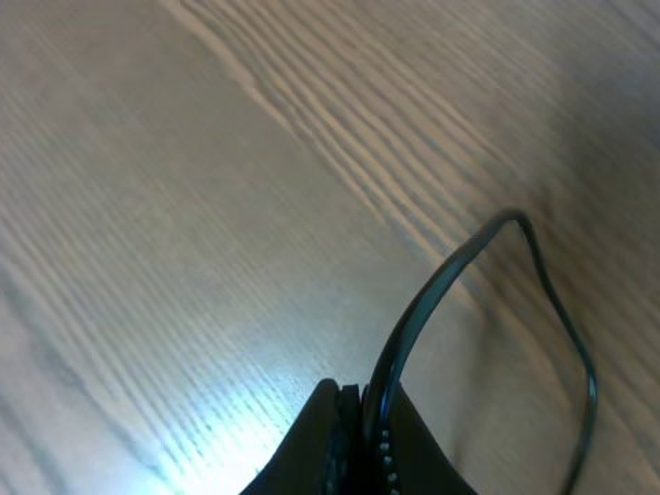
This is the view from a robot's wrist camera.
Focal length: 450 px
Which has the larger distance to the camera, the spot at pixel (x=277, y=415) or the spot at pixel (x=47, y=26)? the spot at pixel (x=47, y=26)
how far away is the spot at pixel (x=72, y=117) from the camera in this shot about 0.303 m
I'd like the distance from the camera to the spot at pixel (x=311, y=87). about 0.281 m
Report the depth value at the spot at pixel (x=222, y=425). about 0.253 m
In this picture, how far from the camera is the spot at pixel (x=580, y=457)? about 0.221 m
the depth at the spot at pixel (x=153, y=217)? about 0.282 m
